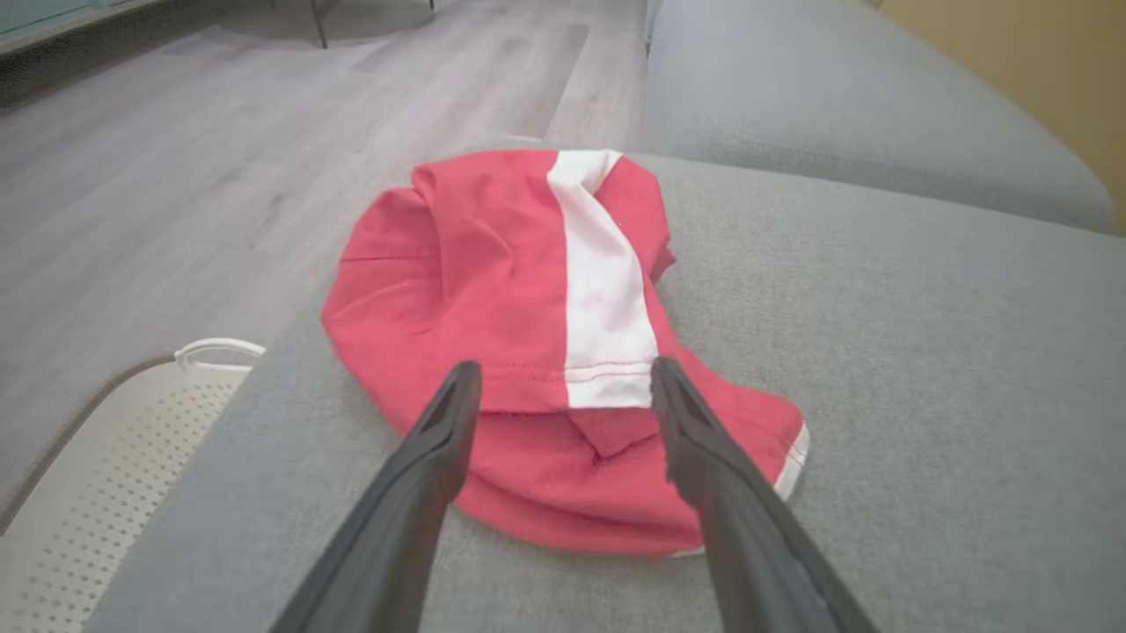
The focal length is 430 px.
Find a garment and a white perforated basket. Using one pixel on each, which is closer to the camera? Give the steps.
Garment: pixel (510, 265), depth: about 18.0 cm
White perforated basket: pixel (106, 467), depth: about 42.8 cm
Depths: 18.0 < 42.8
Closer: garment
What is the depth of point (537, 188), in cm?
20.3
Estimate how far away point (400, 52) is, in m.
1.538
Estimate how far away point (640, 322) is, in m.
0.181
